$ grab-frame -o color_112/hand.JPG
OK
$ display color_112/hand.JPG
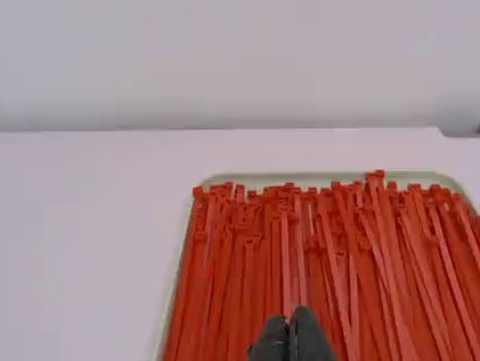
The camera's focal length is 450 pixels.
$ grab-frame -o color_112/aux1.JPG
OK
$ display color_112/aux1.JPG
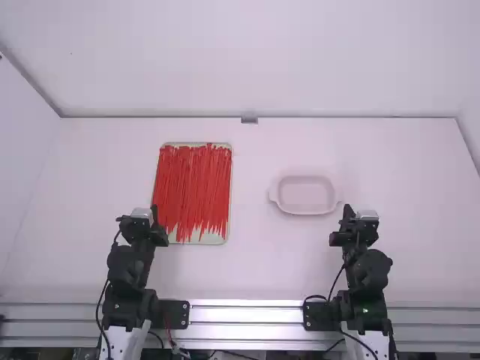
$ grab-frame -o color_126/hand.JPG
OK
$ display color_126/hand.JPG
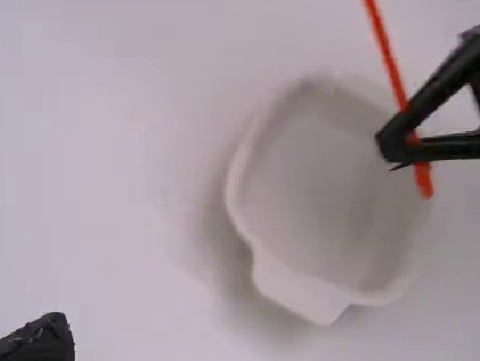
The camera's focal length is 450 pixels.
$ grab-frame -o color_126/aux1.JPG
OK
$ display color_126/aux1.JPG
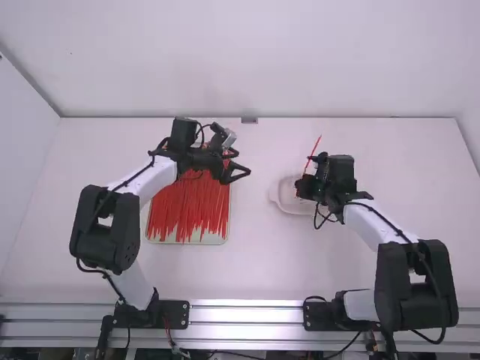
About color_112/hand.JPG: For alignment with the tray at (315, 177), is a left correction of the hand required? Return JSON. {"answer": false}
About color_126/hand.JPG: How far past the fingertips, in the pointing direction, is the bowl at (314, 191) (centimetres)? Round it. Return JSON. {"answer_cm": 25}
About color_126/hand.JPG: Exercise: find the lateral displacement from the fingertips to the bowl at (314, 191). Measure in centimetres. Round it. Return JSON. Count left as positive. {"left_cm": -2}
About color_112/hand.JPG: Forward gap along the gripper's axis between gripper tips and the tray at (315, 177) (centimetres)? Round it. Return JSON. {"answer_cm": 34}
